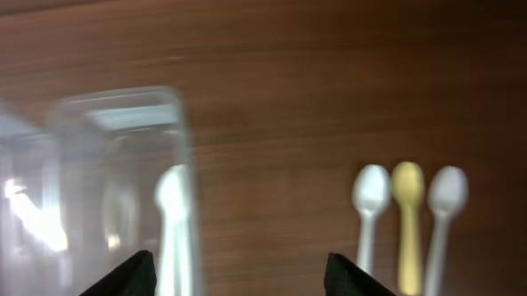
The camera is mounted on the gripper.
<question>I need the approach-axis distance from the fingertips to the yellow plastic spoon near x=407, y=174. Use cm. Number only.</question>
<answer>25.0</answer>
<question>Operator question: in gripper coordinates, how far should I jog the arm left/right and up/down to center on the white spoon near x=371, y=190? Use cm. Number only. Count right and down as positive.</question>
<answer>[+16.1, +11.1]</answer>
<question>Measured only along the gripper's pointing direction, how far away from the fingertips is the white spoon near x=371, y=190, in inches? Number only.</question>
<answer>9.3</answer>
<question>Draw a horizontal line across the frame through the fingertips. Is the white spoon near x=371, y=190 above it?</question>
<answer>Yep</answer>
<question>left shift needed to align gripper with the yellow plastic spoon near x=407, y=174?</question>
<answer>Nope</answer>
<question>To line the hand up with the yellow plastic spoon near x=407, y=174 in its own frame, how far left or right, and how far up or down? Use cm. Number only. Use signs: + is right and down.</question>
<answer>[+20.9, +9.5]</answer>
